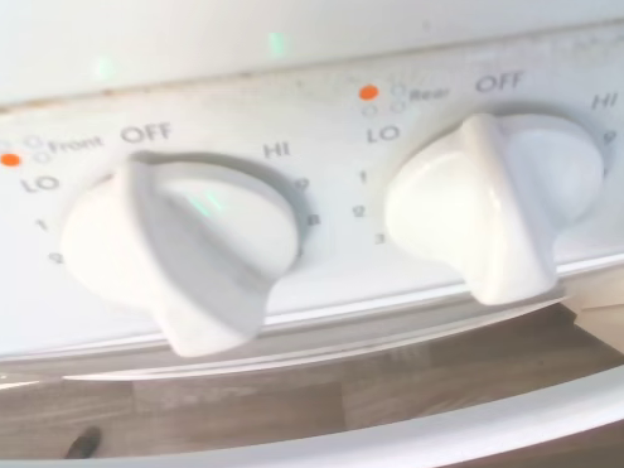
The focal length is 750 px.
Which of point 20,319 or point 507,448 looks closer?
point 20,319

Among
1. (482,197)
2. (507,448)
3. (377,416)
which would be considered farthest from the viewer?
(377,416)

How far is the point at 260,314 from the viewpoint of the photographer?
0.577 feet

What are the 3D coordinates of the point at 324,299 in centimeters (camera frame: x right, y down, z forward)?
(0.3, 1.8, 20.8)

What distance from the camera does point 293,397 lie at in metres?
1.023

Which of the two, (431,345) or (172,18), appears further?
(431,345)

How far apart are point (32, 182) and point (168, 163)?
0.028 m

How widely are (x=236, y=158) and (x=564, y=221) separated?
7.8cm

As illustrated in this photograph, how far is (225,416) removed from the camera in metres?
1.020

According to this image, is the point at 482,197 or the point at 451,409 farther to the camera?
the point at 451,409

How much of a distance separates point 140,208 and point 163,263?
0.037 ft

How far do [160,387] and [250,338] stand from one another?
0.895m

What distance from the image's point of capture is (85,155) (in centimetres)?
15.1

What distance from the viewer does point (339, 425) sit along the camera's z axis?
3.340 feet

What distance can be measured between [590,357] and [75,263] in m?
0.988

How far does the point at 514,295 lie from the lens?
0.550 feet

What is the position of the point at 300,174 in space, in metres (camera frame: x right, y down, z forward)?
(-0.002, -0.013, 0.164)

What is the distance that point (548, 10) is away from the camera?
134 mm

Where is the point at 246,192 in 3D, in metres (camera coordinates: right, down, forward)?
(-0.013, -0.009, 0.155)

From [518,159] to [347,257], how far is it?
0.188 feet

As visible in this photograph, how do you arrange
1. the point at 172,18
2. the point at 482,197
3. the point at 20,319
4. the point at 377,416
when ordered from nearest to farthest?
the point at 172,18
the point at 482,197
the point at 20,319
the point at 377,416

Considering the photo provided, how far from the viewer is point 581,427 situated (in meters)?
0.251

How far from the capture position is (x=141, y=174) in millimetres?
148
